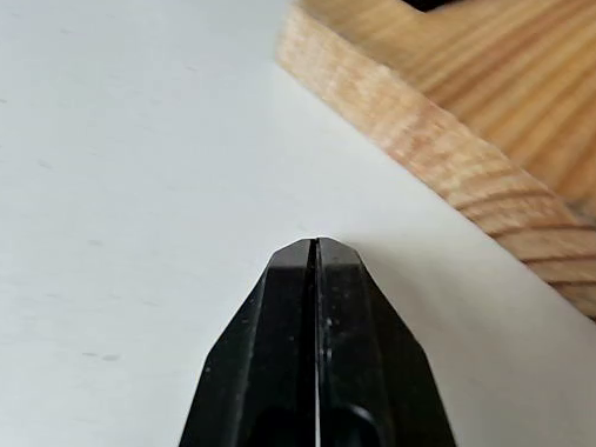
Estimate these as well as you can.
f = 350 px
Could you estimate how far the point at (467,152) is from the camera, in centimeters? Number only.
10.7
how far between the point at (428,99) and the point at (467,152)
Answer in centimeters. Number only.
2.0
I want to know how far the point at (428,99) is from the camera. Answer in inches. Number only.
4.3
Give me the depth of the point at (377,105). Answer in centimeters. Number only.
12.3
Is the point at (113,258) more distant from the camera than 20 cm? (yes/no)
no
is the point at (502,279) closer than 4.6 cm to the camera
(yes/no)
no
